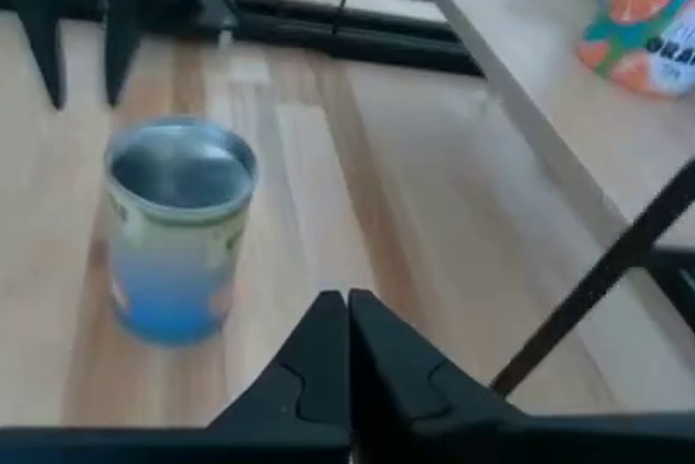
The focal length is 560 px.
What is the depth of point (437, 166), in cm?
45.3
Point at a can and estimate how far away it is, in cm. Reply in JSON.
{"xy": [180, 161], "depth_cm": 24.5}
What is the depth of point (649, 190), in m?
0.211
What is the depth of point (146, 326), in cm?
28.0
